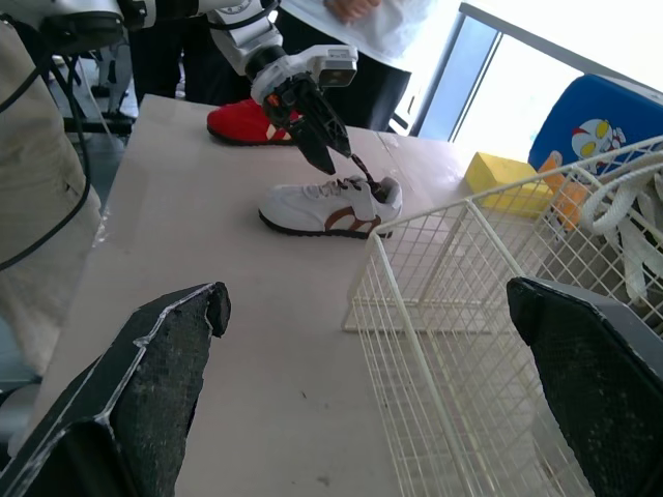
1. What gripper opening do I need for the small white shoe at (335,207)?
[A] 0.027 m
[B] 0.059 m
[B] 0.059 m
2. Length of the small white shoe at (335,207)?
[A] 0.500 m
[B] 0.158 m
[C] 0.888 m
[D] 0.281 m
[B] 0.158 m
